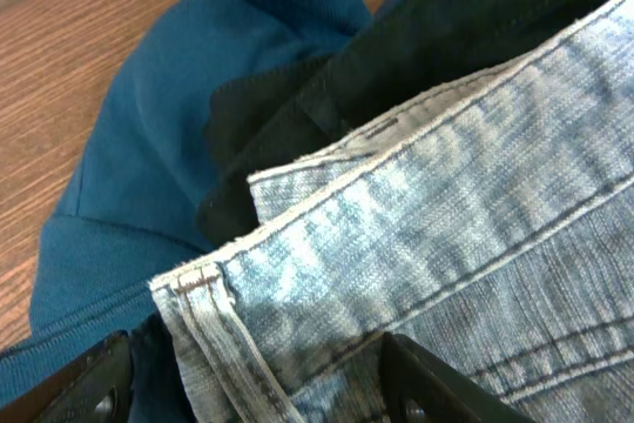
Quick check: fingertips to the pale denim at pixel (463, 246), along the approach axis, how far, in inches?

Estimated 0.4 in.

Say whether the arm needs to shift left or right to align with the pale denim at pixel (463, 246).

Pretty sure it's right.

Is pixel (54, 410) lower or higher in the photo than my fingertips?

In the photo, pixel (54, 410) appears lower than the fingertips.

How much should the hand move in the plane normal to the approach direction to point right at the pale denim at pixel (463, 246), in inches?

Shift 1.9 in to the right and 1.0 in up.

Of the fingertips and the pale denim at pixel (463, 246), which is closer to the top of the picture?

The pale denim at pixel (463, 246) is nearer the top of the picture than the fingertips.

